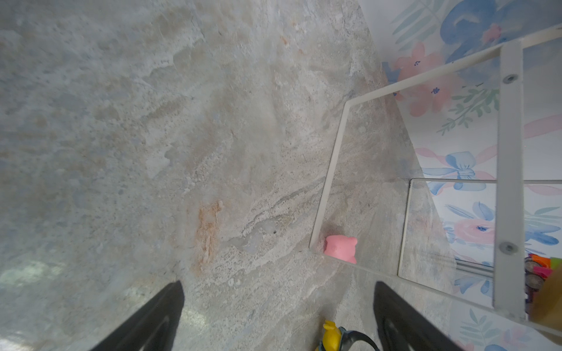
**Please work out how wide the pink pig near x=340, y=245 is.**
1.5 in

